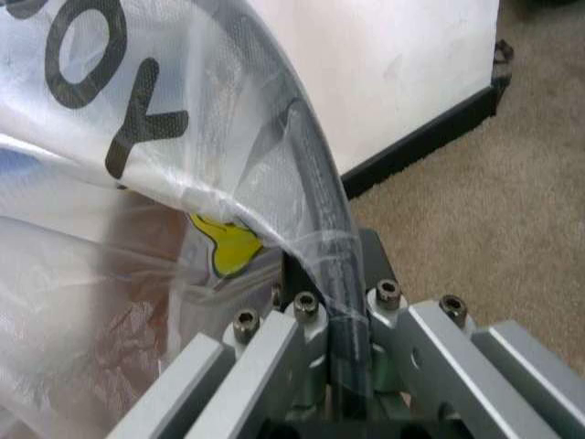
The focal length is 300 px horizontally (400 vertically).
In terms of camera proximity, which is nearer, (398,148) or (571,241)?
(571,241)

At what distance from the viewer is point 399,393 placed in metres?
0.089

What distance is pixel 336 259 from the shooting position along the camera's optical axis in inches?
3.38

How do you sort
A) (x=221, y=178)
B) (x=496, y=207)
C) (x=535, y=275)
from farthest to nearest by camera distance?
1. (x=496, y=207)
2. (x=535, y=275)
3. (x=221, y=178)

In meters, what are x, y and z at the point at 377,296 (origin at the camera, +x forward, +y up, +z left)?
(0.090, -0.017, -0.026)

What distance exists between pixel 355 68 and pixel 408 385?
1.344ft

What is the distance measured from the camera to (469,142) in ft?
1.730

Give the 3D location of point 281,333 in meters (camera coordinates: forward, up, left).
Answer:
(0.074, -0.021, 0.002)

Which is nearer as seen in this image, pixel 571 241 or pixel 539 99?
pixel 571 241

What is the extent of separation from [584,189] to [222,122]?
0.546 m

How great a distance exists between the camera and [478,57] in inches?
18.84

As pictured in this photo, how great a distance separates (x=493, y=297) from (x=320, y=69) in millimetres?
331

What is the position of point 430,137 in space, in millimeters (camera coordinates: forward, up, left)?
(527, 113, -250)

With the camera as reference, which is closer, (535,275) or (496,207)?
(535,275)

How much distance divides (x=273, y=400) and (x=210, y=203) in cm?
4.3

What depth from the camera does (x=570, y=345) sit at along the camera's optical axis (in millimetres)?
334

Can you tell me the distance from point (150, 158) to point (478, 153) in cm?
56.8

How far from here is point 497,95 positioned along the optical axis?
52.1 cm

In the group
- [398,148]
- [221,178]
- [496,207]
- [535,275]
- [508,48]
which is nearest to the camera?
[221,178]

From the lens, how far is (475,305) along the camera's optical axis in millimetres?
395

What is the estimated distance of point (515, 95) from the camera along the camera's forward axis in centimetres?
54.4

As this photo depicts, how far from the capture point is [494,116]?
53.6 centimetres

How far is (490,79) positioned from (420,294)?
316mm
